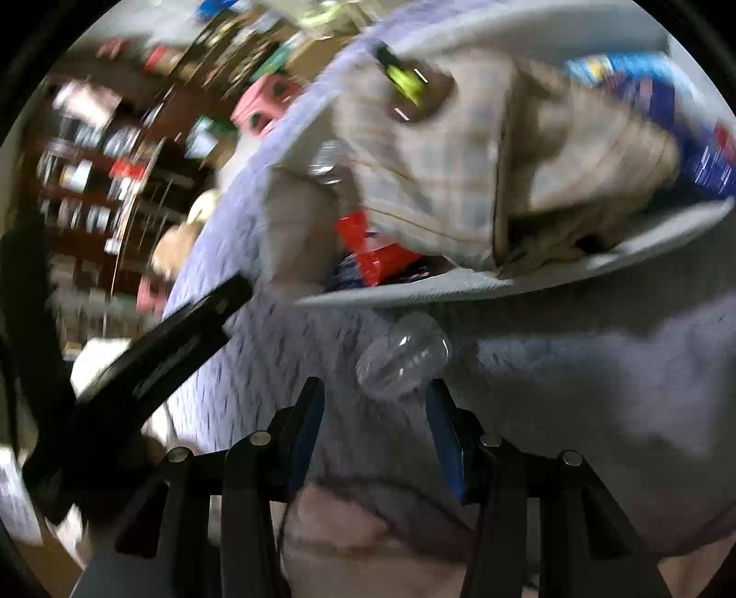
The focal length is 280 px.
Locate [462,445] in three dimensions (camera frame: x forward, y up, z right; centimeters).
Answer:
(7.5, -3.8, 2.6)

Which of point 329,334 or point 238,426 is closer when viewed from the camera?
point 329,334

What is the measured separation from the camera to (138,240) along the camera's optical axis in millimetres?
1587

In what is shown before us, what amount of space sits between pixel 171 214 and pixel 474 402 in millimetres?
2064

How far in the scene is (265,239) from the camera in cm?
19.9

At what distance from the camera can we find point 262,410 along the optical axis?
0.313m

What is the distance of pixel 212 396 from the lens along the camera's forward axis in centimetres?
40.6

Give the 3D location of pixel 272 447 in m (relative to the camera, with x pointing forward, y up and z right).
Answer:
(0.075, -0.039, -0.030)

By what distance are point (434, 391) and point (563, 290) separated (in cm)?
11.2

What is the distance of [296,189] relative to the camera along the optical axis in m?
0.207

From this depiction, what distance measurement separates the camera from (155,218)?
1571 mm

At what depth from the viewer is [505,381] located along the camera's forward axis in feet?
0.546

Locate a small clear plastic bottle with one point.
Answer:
(403, 361)

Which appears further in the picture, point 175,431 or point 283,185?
point 175,431

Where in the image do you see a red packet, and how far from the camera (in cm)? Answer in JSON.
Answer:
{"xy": [368, 244], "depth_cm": 18.1}

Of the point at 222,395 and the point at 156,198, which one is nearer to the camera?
the point at 222,395

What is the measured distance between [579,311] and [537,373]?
1.86 inches

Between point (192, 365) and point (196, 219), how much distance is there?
4.406 ft

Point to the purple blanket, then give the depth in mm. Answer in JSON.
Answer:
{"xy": [575, 368], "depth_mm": 140}

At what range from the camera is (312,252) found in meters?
0.226

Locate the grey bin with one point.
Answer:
(414, 285)
